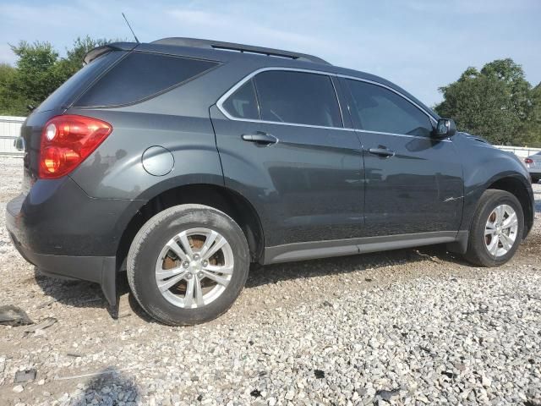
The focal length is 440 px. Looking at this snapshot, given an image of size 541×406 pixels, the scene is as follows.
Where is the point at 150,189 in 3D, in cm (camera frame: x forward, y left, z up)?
(271, 74, 9)

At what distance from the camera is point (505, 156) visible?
177 inches

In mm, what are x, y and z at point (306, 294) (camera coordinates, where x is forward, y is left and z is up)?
(3623, -297, -759)

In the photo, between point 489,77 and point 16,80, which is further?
point 489,77

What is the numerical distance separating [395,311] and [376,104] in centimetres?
178

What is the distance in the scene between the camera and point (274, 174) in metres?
3.12

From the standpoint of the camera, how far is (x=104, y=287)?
2742mm

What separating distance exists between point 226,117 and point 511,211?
3260 millimetres

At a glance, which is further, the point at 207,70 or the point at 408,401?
the point at 207,70

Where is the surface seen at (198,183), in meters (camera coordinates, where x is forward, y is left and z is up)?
(2.89, 0.48, 0.13)

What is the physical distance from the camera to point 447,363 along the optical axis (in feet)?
8.23

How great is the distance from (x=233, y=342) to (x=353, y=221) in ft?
4.55

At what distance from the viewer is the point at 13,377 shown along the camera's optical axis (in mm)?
2316

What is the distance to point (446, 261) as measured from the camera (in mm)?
4680

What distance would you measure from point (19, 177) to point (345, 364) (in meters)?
11.0

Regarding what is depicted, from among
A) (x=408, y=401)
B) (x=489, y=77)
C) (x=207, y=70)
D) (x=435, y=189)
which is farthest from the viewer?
(x=489, y=77)

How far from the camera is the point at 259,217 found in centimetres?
312

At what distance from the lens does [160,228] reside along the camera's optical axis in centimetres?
278

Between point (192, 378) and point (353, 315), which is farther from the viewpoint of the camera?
point (353, 315)

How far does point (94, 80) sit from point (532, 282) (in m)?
3.99

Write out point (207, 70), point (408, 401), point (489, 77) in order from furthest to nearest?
point (489, 77), point (207, 70), point (408, 401)

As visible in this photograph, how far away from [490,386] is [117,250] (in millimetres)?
2259

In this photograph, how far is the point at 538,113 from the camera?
57.5 metres
